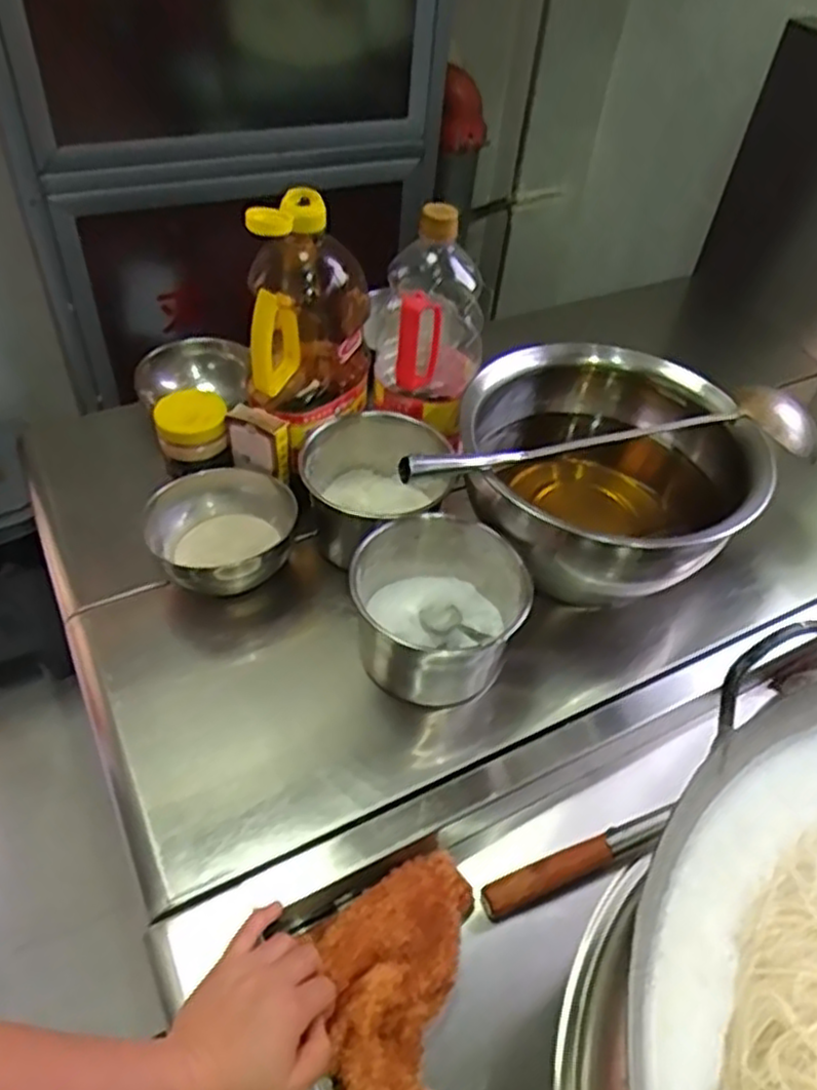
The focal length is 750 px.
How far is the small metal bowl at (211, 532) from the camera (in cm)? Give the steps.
Opposite edges: (143, 531), (294, 531)
True size ≈ 14.9 cm
Size in pixels = 294 − 143 = 151 px
Depth = focal length × true size / size in pixels = 750 × 14.9 / 151 = 74.0 cm
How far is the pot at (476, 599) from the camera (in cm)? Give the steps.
Opposite edges: (440, 513), (440, 709)
True size ≈ 17.5 cm
Size in pixels = 709 − 513 = 196 px
Depth = focal length × true size / size in pixels = 750 × 17.5 / 196 = 67.0 cm
